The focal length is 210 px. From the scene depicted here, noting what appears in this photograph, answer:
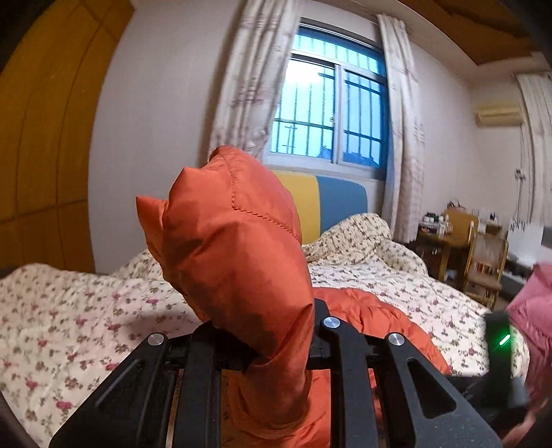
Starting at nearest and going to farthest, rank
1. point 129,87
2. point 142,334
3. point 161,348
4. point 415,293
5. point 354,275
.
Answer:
point 161,348, point 142,334, point 415,293, point 354,275, point 129,87

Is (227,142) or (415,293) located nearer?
(415,293)

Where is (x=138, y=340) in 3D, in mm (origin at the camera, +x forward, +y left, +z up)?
(280, 242, -193)

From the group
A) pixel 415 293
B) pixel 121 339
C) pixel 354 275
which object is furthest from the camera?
pixel 354 275

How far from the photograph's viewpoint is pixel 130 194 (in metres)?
1.258

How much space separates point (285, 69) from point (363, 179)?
3.331ft

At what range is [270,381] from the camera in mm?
67

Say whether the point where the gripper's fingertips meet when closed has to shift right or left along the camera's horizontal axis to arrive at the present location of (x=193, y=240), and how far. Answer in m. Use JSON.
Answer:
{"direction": "left", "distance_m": 0.028}

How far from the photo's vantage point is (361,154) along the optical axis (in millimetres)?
1750

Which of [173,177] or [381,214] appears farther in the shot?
[381,214]

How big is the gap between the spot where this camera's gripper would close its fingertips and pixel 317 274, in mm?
714

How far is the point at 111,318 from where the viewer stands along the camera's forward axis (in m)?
0.304

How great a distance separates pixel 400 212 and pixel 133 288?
1.682 metres

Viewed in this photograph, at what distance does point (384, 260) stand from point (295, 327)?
1.207 metres

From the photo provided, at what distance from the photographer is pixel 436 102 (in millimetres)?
1516

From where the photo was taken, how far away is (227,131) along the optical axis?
1179mm

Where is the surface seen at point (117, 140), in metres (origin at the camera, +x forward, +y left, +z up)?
(1.139, 1.170, 0.666)

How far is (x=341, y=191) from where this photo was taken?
128.9cm

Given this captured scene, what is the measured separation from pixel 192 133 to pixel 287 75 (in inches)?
36.89

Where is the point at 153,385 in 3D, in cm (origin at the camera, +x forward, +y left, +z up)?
(4.8, 4.1, -5.2)

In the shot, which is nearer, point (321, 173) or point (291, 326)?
point (291, 326)

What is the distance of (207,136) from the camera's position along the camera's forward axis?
4.184 feet

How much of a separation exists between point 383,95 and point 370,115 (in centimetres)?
26.8

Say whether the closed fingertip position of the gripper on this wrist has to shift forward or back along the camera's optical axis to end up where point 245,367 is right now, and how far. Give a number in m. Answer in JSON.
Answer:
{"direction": "back", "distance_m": 0.060}

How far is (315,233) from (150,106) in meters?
1.447

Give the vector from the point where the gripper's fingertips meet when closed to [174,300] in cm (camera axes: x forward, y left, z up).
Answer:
(29.7, 23.2, -12.4)

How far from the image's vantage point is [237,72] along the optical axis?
1066mm
